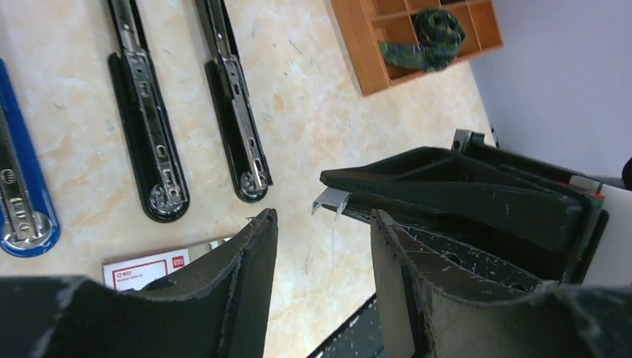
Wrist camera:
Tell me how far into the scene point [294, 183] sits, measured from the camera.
About 411 millimetres.

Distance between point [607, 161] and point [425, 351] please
About 750 millimetres.

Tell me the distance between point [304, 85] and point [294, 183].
About 122 millimetres.

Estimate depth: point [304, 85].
About 430 millimetres.

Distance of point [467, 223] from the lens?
About 176 millimetres.

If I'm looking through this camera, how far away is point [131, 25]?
About 300 millimetres.

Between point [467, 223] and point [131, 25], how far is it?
About 308 millimetres.

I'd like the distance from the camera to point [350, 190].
About 192 millimetres.

